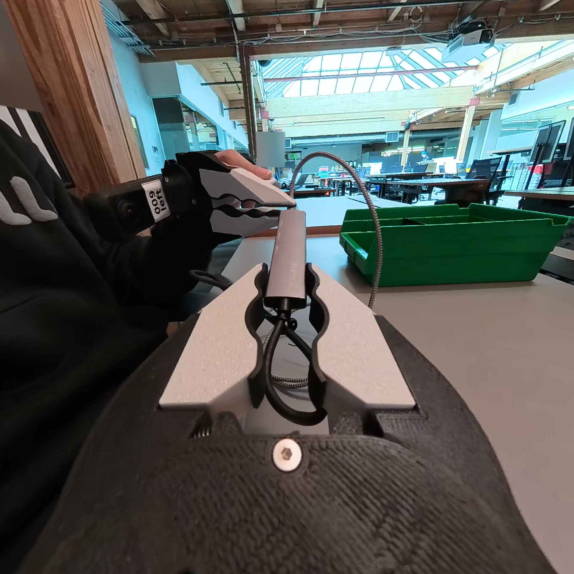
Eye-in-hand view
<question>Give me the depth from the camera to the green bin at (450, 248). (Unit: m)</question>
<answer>0.365 meters</answer>
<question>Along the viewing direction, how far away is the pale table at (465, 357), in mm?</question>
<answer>244 millimeters</answer>
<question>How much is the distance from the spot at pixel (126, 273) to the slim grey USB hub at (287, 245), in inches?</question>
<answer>11.8 inches</answer>
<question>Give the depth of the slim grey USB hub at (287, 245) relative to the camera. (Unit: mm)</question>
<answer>152 millimeters</answer>
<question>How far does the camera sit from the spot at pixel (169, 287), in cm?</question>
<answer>35.8 centimeters</answer>
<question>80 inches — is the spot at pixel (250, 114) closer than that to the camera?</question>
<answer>No</answer>
